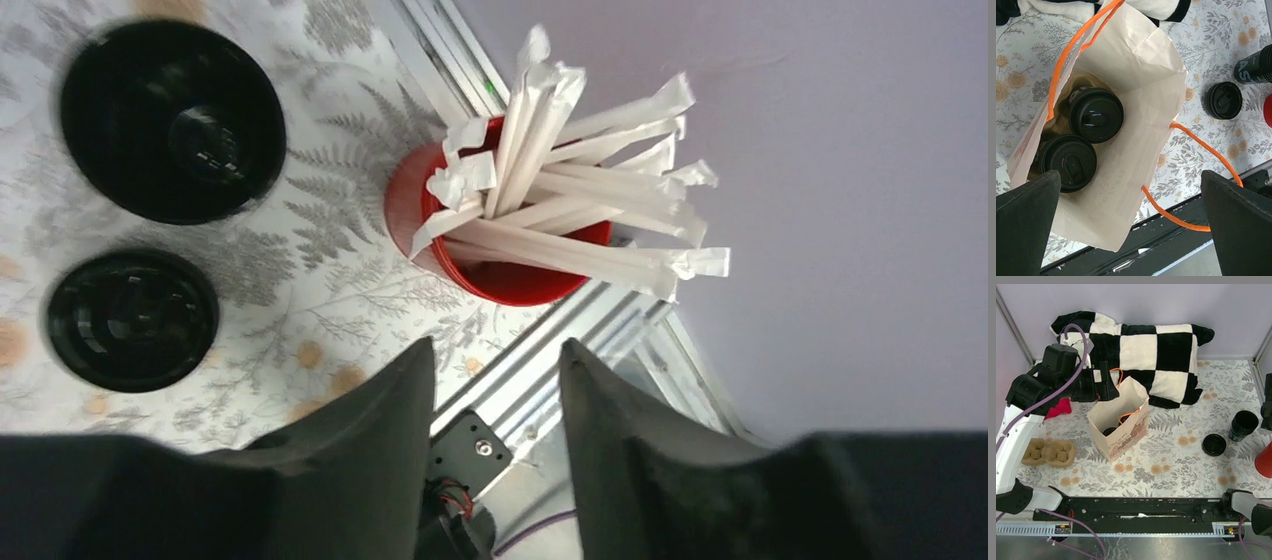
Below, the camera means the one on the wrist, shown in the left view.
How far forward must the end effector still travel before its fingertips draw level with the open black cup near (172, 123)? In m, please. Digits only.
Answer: 0.181
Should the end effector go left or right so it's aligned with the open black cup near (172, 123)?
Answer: left
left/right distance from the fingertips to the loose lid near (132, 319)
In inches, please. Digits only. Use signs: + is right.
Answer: -9.2
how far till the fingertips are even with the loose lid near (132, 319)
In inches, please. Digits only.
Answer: 4.2
